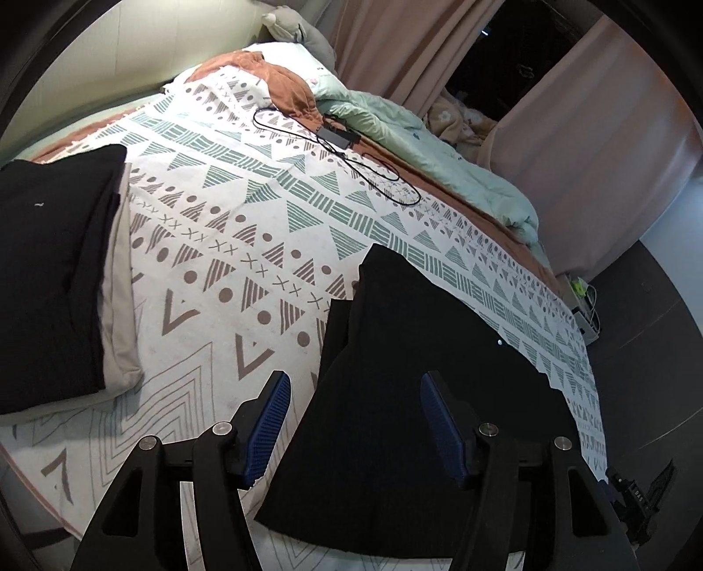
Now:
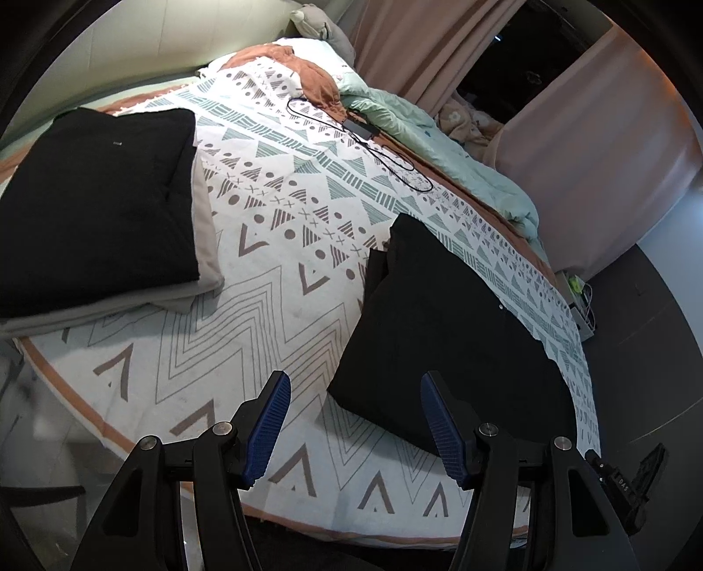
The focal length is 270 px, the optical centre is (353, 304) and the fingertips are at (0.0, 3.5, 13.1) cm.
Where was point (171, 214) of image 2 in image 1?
[69, 307]
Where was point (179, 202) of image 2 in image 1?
[81, 287]
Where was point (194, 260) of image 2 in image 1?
[97, 365]
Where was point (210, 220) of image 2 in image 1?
[129, 292]
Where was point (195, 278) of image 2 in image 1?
[101, 387]
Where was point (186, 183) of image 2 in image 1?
[94, 254]
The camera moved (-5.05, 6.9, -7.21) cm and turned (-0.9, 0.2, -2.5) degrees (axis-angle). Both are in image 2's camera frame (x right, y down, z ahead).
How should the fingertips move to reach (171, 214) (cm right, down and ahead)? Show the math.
Same point in image 1: (69, 307)
Lens distortion: too large to triangulate
Depth ≈ 18.3 cm
Right of the camera ≈ -15.6 cm
Down from the camera ≈ -7.8 cm
Offset = (right, down, depth) − fingertips = (-15.6, -7.8, 18.3) − (0.0, 3.5, 13.1) = (-15.6, -11.3, 5.2) cm
Between the fingers? no
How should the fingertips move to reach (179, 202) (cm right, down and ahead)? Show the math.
Same point in image 1: (81, 287)
Lens distortion: too large to triangulate
Depth ≈ 19.9 cm
Right of the camera ≈ -16.1 cm
Down from the camera ≈ -9.5 cm
Offset = (right, down, depth) − fingertips = (-16.1, -9.5, 19.9) − (0.0, 3.5, 13.1) = (-16.1, -13.0, 6.8) cm
Between the fingers? no
